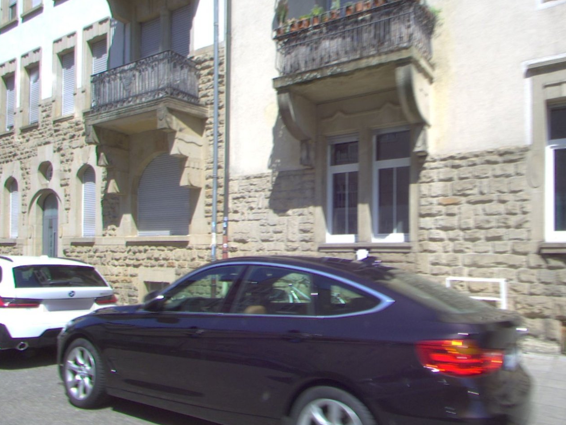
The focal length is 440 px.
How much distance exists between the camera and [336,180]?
9028 millimetres

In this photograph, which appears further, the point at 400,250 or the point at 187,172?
the point at 187,172

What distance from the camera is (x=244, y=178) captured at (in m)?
9.74

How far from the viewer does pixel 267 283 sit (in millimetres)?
3726

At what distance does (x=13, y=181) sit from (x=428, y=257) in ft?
49.6

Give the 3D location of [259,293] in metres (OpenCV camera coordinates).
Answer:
(-0.20, 0.67, 3.75)

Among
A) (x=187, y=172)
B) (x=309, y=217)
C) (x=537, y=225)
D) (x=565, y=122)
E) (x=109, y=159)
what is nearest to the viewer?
(x=537, y=225)

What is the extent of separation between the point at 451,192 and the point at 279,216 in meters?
3.55

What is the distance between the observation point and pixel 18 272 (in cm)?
625

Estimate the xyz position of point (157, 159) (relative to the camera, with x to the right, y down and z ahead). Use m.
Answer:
(-3.20, -1.31, 11.88)

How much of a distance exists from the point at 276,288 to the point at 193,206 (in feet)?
23.4

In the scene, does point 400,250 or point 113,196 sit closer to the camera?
point 400,250

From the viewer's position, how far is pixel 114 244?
1236 centimetres

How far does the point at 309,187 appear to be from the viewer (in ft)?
28.5

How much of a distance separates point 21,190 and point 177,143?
28.2 feet

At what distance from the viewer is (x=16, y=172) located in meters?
15.9

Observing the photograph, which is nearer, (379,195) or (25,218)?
(379,195)

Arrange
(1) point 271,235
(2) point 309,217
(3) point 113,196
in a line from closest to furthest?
(2) point 309,217 < (1) point 271,235 < (3) point 113,196

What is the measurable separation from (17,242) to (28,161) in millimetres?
2613

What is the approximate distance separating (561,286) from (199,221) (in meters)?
7.57

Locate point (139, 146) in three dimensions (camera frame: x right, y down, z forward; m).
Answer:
(-3.71, -1.64, 12.03)

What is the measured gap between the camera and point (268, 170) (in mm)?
9342

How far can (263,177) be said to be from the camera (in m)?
9.42
